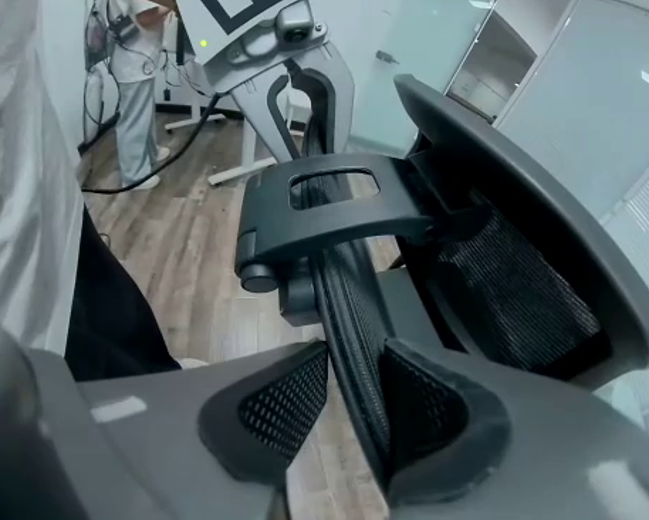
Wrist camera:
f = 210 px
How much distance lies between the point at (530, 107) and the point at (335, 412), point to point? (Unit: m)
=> That's roughly 2.432 m.
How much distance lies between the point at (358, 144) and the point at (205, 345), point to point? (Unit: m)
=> That's roughly 2.610 m.
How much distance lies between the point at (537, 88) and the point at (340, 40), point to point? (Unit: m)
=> That's roughly 1.831 m.
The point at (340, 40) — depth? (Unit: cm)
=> 148.4 cm from the camera.
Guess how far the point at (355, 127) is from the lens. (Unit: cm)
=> It's roughly 230.0 cm from the lens.
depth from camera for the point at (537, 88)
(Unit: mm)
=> Looks like 852 mm.
